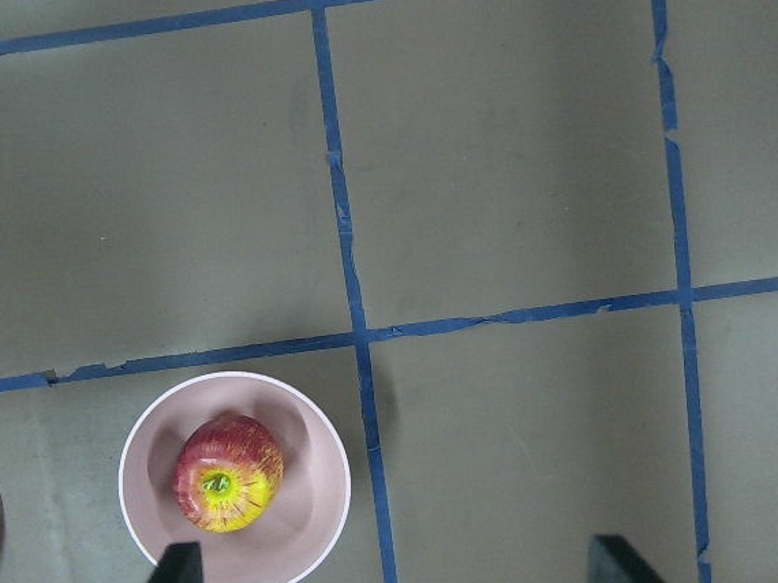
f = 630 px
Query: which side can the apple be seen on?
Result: left
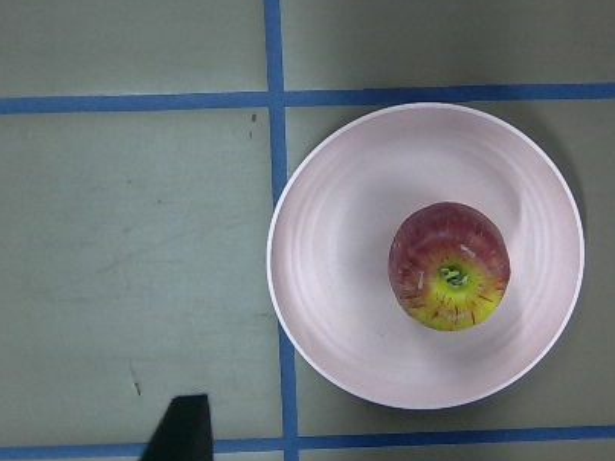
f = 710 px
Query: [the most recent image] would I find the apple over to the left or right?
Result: right
